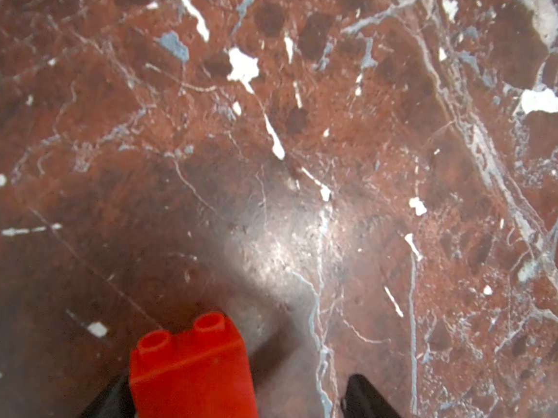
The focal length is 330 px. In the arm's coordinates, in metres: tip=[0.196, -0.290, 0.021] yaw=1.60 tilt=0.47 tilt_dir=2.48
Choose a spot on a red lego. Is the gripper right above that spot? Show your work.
Red lego: pixel (191, 385)
Where the gripper would land: (237, 396)
Offset right in the image ≈ -0.014 m
Offset up in the image ≈ 0.007 m
Image right, in the arm's axes = (cos(yaw), sin(yaw)) = (cos(1.60), sin(1.60)) = (-0.029, 1.000)
Image up, in the arm's axes = (-sin(yaw), cos(yaw)) = (-1.000, -0.029)
Move = offset right · image right + offset up · image up = -0.014 · (-0.029, 1.000) + 0.007 · (-1.000, -0.029) = (-0.007, -0.014) m
Goal = tip + move = (0.196, -0.290) + (-0.007, -0.014) = (0.189, -0.304) m
Distance to move = √((-0.007)² + (-0.014)²) = 0.016 m
Lined up (within 0.02 m)? 0.016 < 0.02, so yes
